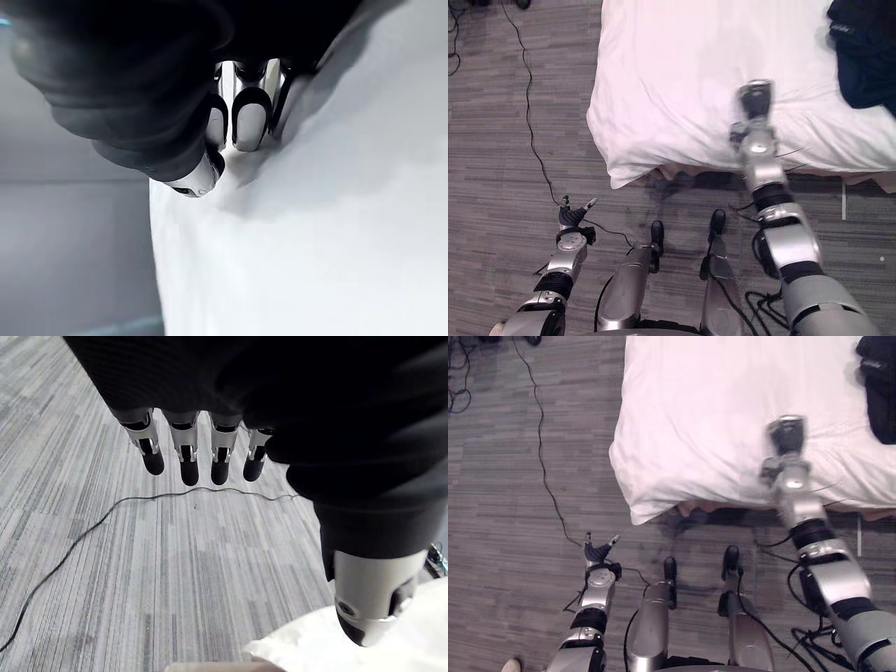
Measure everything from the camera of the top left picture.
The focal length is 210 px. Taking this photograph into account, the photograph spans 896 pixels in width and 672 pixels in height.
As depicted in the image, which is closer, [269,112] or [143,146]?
[143,146]

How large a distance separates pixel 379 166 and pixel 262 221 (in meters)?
0.072

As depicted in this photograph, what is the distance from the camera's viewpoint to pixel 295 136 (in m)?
0.086

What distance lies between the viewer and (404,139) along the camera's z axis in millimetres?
44

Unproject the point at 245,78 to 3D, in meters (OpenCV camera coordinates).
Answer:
(0.013, -0.047, 0.101)

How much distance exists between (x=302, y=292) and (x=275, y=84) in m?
0.096

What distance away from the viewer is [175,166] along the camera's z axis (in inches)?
3.03

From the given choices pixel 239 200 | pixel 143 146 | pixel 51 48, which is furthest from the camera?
pixel 239 200

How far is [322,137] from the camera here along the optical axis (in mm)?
70

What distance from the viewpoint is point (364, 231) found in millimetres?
71

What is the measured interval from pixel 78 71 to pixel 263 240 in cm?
10.7

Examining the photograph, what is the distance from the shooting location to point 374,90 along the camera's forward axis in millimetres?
57

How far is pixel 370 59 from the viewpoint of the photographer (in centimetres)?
6.5

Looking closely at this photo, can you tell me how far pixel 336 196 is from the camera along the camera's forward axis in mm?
80

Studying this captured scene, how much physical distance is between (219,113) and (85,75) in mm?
63

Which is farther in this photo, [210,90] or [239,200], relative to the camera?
[239,200]

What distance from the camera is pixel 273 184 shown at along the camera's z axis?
0.110 m

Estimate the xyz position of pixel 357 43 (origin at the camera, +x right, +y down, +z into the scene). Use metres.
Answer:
(0.048, -0.046, 0.072)

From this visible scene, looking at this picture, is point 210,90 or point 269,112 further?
point 269,112

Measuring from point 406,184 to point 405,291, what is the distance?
31mm

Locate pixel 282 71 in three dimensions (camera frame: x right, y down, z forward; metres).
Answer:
(0.026, -0.042, 0.085)

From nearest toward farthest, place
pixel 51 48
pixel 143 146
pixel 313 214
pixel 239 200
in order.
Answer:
pixel 51 48
pixel 143 146
pixel 313 214
pixel 239 200

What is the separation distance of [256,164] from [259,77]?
1.77 inches
